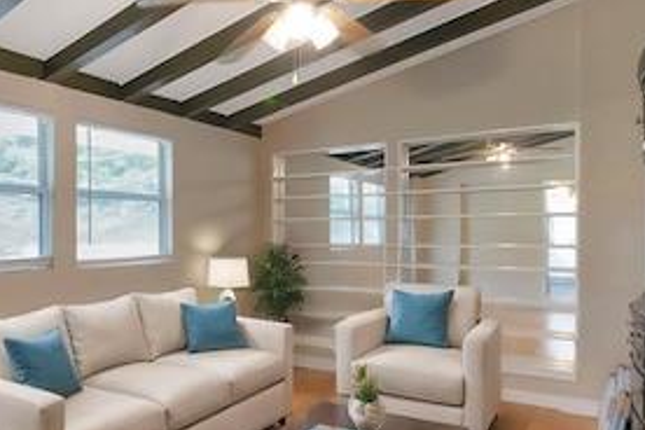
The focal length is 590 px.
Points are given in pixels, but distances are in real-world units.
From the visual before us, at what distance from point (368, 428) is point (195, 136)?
3146 mm

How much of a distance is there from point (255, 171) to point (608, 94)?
2996mm

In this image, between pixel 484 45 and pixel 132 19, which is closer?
pixel 132 19

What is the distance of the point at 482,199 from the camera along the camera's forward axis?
811 centimetres

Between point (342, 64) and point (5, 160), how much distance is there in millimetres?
2815

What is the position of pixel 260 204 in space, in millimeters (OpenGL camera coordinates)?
(-674, 116, -5966)

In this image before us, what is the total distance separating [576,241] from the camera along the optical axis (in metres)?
4.74

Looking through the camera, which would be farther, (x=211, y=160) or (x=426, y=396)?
(x=211, y=160)

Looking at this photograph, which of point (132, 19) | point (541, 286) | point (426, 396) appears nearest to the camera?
point (132, 19)

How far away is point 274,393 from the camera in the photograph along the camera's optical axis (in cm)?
391

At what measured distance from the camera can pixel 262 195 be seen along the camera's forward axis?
597cm

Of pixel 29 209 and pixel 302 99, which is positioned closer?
pixel 29 209

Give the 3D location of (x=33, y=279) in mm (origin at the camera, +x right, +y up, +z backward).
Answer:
(-1839, -406, -3511)

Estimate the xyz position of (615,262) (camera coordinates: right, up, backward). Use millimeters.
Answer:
(1969, -318, -4610)

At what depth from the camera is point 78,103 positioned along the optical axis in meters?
3.84

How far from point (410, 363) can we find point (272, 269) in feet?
6.43

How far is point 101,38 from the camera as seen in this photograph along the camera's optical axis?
3317 mm

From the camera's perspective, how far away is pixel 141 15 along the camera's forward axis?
126 inches

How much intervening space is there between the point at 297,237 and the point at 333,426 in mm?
3374

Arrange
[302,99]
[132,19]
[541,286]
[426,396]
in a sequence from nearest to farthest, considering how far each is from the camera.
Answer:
[132,19] < [426,396] < [302,99] < [541,286]

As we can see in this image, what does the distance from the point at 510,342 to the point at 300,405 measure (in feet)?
7.49

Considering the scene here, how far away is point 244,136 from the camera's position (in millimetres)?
5731

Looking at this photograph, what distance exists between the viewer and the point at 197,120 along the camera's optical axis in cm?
509
